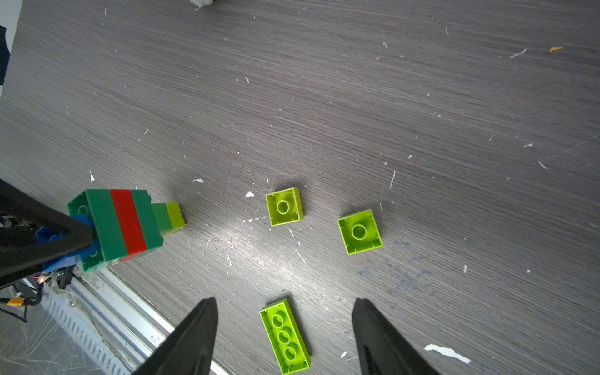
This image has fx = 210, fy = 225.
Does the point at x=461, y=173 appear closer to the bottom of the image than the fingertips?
no
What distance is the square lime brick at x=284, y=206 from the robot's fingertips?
around 12.8 centimetres
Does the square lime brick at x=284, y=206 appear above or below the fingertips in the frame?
above
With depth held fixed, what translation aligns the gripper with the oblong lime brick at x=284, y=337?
left: 0.6 centimetres and down: 14.5 centimetres
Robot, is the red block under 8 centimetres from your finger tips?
no
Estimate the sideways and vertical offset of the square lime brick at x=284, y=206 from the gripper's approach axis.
left: 0.6 centimetres and down: 2.5 centimetres
